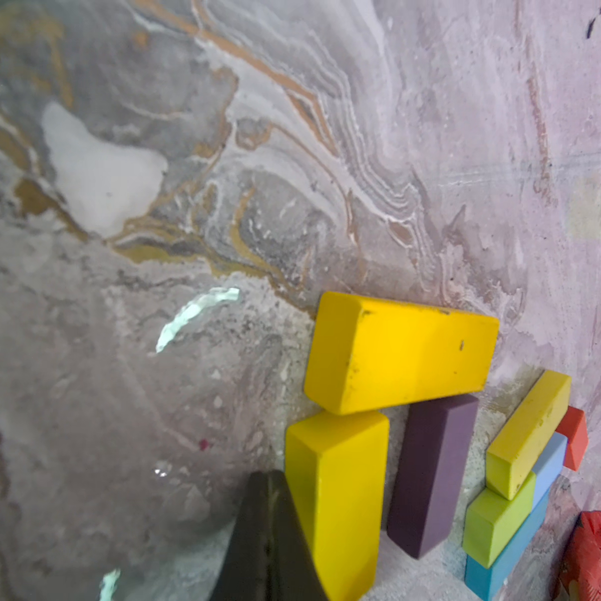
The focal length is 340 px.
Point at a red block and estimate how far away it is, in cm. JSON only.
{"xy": [573, 422], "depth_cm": 26.6}
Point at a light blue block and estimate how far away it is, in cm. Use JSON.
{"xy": [483, 579], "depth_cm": 20.5}
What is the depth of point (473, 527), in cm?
19.5
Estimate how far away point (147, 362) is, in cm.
7.2
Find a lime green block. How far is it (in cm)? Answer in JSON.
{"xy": [497, 516], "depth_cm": 18.9}
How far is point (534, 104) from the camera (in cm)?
15.6
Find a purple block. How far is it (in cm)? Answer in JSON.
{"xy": [439, 424], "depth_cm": 12.8}
